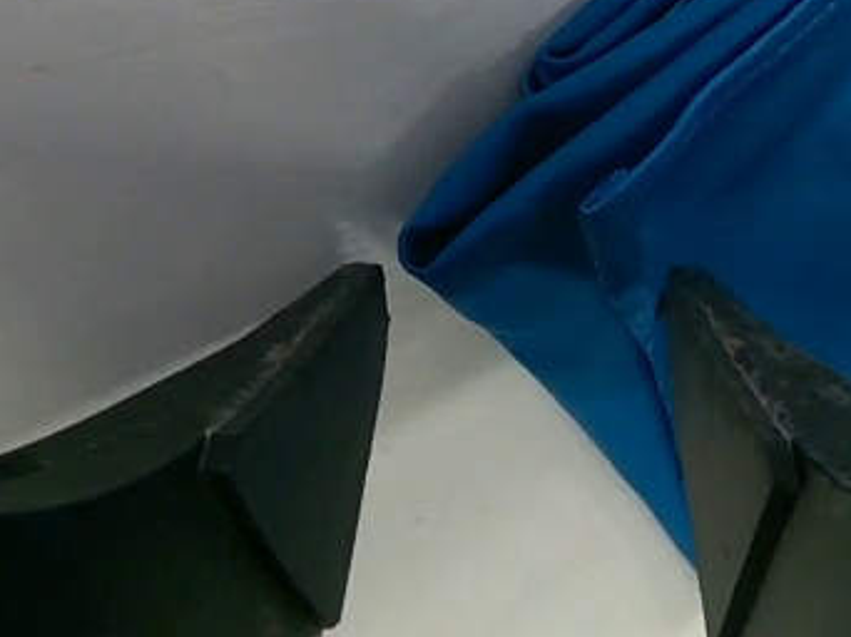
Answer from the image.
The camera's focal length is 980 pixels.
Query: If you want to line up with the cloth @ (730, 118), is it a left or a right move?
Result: right
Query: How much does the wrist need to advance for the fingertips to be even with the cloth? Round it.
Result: about 0.03 m
